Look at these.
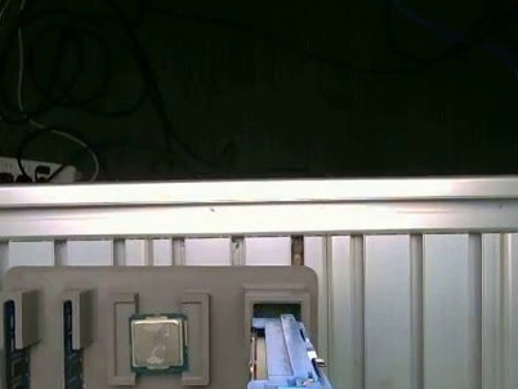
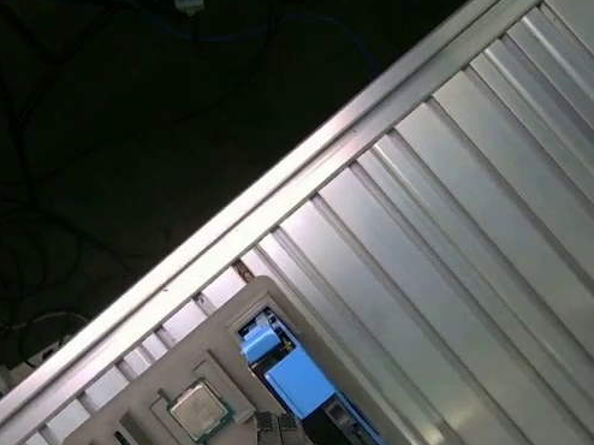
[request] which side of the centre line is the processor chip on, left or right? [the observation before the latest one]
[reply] left
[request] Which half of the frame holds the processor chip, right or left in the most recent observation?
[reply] left
